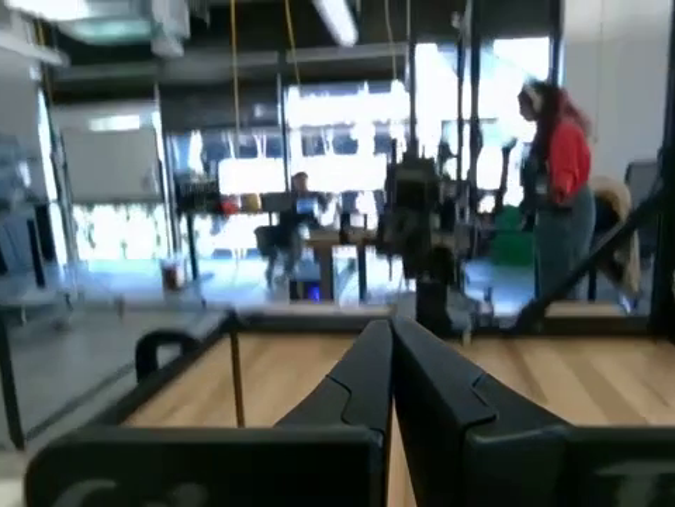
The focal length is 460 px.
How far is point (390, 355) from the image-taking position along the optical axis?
8.3 cm

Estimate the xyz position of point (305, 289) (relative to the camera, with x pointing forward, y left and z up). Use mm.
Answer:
(2749, 189, -217)

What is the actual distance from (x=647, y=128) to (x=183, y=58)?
13.278 ft

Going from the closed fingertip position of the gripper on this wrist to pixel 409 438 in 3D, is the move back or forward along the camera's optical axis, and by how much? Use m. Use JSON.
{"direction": "back", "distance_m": 0.024}

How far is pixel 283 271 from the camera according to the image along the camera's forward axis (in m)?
3.836

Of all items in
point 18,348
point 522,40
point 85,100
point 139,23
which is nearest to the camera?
point 18,348

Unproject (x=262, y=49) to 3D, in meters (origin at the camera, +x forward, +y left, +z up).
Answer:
(4.245, 0.697, 1.885)

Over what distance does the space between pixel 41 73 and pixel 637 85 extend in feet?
17.283

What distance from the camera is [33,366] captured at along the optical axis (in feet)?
9.262

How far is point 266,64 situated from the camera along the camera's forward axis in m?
4.249

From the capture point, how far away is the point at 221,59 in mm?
4245

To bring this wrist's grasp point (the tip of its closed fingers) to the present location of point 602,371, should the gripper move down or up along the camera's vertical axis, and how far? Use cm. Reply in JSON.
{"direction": "down", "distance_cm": 13.9}

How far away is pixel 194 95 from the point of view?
4.303 meters

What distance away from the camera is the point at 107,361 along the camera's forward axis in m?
2.871

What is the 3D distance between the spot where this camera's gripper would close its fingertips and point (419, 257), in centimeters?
48.3

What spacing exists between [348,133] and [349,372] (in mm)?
4279

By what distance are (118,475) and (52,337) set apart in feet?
12.915

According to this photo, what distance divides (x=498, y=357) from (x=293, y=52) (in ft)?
13.513

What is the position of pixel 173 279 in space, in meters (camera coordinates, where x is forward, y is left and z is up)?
(4.130, 1.476, -0.236)

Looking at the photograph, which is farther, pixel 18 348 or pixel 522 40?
pixel 522 40

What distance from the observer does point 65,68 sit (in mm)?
4389

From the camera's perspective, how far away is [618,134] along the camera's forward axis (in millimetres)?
3568

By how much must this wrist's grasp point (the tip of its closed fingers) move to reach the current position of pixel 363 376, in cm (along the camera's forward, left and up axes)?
(-3.6, 0.8, 0.0)

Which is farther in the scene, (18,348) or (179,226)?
(179,226)

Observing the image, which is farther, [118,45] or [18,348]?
[118,45]

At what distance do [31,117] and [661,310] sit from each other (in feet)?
16.881

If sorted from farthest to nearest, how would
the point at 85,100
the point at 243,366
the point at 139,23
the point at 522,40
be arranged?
the point at 85,100, the point at 139,23, the point at 522,40, the point at 243,366
